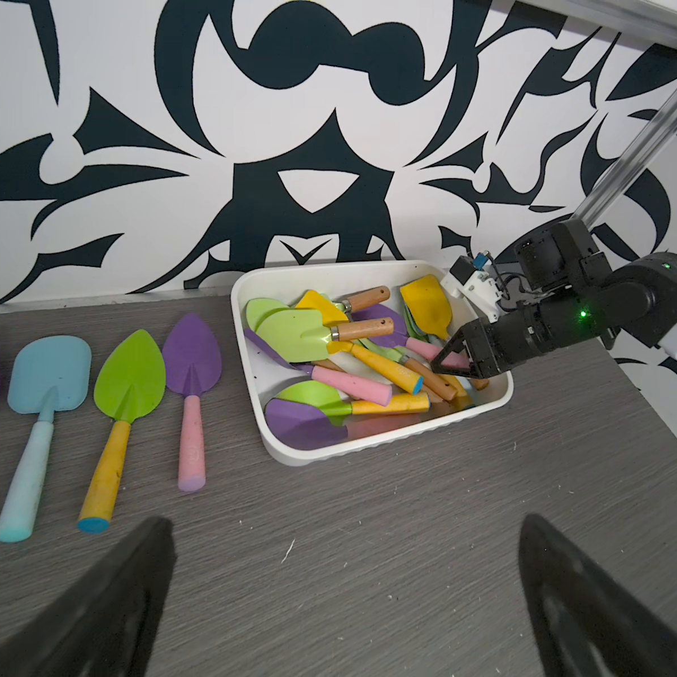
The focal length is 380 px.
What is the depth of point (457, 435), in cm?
53.0
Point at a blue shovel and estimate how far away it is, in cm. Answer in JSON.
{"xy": [49, 379], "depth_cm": 40.7}
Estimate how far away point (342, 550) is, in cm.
40.4
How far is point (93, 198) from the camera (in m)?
0.434
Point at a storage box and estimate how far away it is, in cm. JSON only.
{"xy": [339, 280], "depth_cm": 56.8}
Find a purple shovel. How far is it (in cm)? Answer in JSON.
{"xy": [192, 354], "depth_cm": 48.0}
